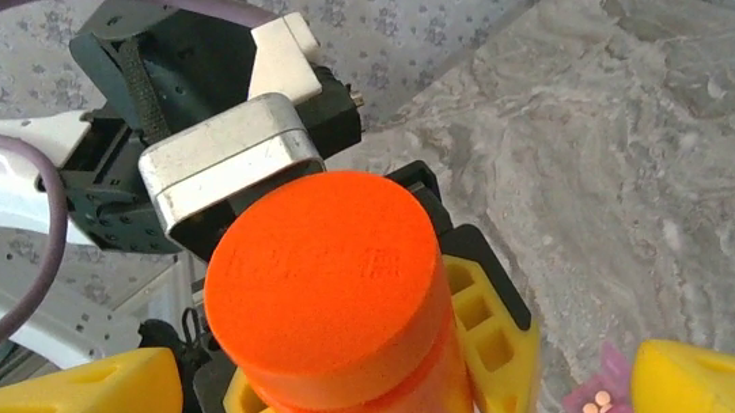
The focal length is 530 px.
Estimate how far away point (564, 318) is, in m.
0.475
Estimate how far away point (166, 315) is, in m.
0.780
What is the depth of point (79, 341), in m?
0.474
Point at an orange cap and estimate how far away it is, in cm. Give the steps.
Location: (326, 291)
Opposite edges: (236, 363), (427, 215)
Span in pixels = sqrt((427 - 236)^2 + (363 - 215)^2) = 242 px
True span ≈ 4.6 cm
Distance from the camera = focal length * true span / span in pixels = 530 * 4.6 / 242 = 10.1 cm
